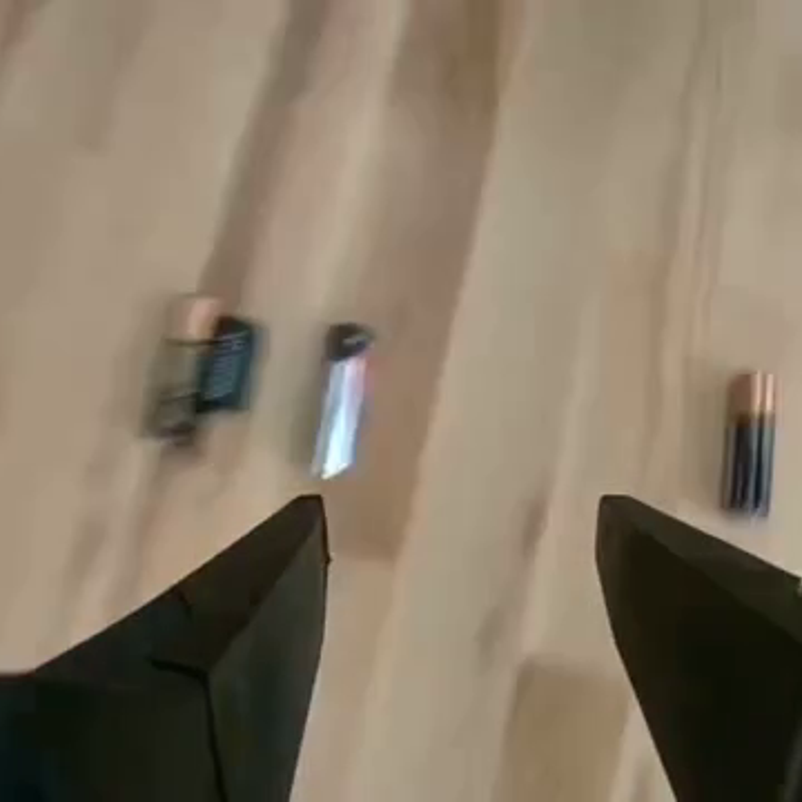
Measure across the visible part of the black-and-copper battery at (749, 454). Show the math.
True size ≈ 5.0 cm
Edge pixels: (746, 515), (754, 373)
Size in pixels = √((754 − 746)² + (515 − 373)²) = 142 px
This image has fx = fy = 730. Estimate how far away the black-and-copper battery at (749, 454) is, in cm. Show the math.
Depth = focal length × true size / size in pixels = 730 × 5.0 / 142 = 25.7 cm
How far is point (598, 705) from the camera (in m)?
0.23
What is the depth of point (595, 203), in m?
0.26
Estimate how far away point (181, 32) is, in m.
0.26
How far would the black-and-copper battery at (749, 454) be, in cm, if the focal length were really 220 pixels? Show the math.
Depth = focal length × true size / size in pixels = 220 × 5.0 / 142 = 7.7 cm
